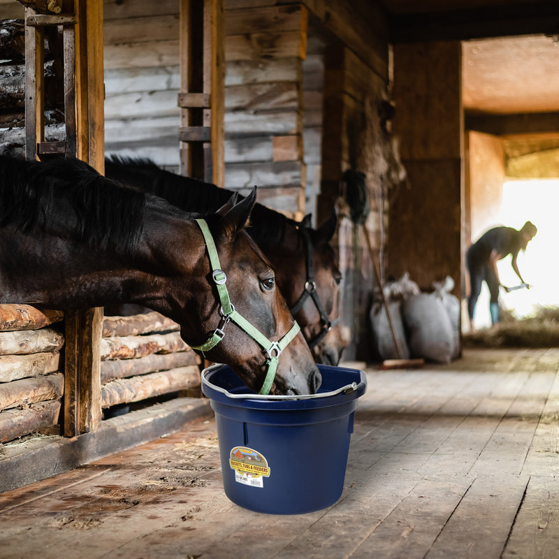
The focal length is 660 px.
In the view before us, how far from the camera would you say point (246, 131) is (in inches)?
213

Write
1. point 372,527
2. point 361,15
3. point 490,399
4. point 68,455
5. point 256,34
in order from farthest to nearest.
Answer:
point 361,15 → point 256,34 → point 490,399 → point 68,455 → point 372,527

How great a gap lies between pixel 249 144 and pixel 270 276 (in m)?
3.32

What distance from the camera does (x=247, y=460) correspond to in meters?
2.13

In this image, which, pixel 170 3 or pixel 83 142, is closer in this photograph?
pixel 83 142

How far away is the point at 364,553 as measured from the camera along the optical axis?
1783mm

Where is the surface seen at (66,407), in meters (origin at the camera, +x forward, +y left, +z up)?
(2.74, 0.89, -0.53)

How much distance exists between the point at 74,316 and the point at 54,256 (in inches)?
23.5

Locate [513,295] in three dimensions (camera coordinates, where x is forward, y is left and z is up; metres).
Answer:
(13.07, -4.67, -0.33)

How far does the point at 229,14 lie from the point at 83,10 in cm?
277

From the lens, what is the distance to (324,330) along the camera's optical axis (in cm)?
384

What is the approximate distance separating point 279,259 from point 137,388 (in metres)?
1.02

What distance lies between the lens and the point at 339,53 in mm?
5941

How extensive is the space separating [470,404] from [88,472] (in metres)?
2.55

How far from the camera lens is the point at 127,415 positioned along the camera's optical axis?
3.25 meters

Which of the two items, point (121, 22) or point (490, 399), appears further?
point (121, 22)

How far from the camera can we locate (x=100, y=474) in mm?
2594

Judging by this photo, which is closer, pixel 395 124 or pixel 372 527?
pixel 372 527

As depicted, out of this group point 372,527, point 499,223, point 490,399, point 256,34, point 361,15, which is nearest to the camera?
point 372,527

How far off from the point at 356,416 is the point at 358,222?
2.78 m

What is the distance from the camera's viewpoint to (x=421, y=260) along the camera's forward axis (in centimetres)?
724

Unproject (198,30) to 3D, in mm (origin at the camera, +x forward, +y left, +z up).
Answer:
(4074, 501, 1546)

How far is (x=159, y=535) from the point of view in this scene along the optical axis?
192cm
